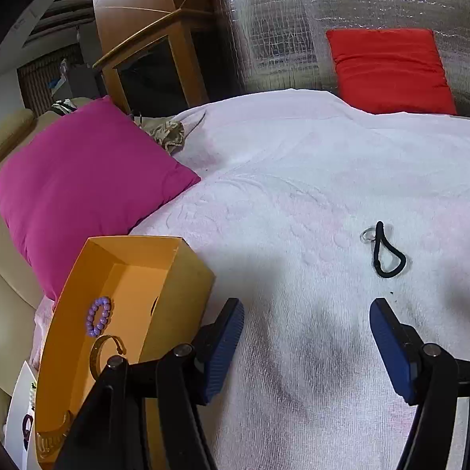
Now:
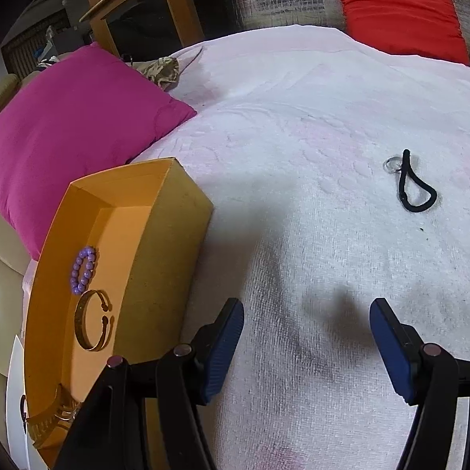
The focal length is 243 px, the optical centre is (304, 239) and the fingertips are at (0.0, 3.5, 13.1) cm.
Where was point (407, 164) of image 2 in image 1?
[380, 234]
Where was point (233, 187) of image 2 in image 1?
[230, 258]
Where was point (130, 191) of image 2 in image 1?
[143, 255]
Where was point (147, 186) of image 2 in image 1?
[158, 254]
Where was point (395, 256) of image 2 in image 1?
[364, 318]
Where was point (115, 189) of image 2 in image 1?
[129, 250]
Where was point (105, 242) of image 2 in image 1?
[120, 295]
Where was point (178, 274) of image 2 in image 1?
[185, 331]
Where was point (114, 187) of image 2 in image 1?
[128, 248]
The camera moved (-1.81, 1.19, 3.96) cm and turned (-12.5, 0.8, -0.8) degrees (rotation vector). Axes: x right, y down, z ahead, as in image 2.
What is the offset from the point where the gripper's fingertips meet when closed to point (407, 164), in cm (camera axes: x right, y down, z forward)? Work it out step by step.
In image 1: (380, 234)
Lens distortion: too large to triangulate
Estimated depth: about 20.2 cm
Right of the camera: about 9.4 cm
Down from the camera: about -6.9 cm
Offset = (right, down, depth) - fingertips = (9.4, -6.9, 20.2) - (0.0, 3.5, 13.1) = (9.4, -10.4, 7.1) cm
Is that point where the fingertips would close? no
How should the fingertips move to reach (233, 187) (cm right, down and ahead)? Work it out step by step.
In image 1: (230, 258)
Lens distortion: too large to triangulate
Estimated depth: about 21.6 cm
Right of the camera: about -6.6 cm
Down from the camera: about -4.9 cm
Offset = (right, down, depth) - fingertips = (-6.6, -4.9, 21.6) - (0.0, 3.5, 13.1) = (-6.6, -8.4, 8.5) cm
Is that point where the fingertips would close? no
